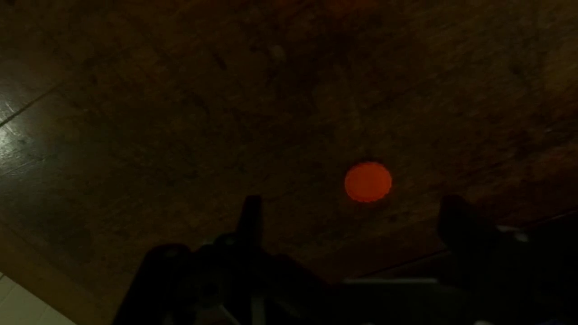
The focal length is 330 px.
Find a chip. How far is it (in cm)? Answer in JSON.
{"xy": [368, 181], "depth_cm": 22.5}
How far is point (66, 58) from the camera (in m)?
0.194
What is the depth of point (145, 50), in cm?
18.8
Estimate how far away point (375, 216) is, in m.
0.247
